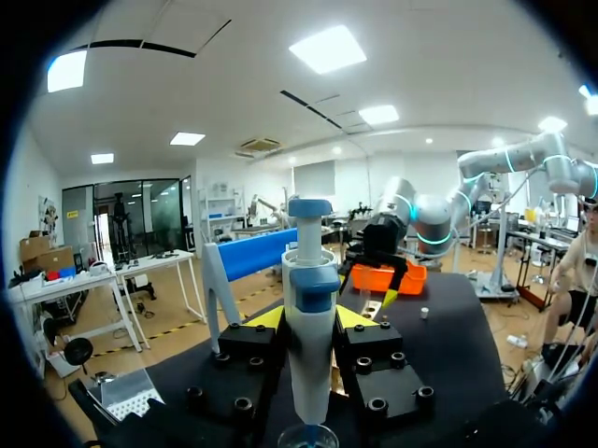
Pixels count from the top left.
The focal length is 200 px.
Distance of the surface at (456, 271) from the lens in feet?
5.4 feet

What's farther from the viewpoint: the surface at (361, 104) or the surface at (426, 161)?
The surface at (426, 161)

Check if the surface at (271, 108) is closer to camera than the surface at (465, 303). Return a boolean.
False

ok so the surface at (370, 111) and the surface at (197, 204), which one is further away from the camera in this shot
The surface at (197, 204)

What is the distance between the surface at (197, 204) and the surface at (361, 104), measured point to point in feet?
14.0 feet

how far is it the surface at (465, 303) to the surface at (271, 108)
In feet, please.
10.3 feet

